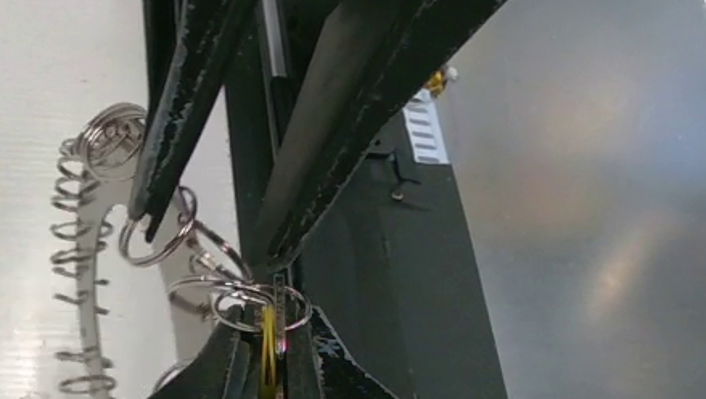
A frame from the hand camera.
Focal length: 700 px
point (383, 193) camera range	47.5 centimetres
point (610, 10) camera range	69.8 centimetres
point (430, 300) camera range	45.1 centimetres
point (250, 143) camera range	45.6 centimetres
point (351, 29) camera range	16.7 centimetres
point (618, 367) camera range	49.0 centimetres
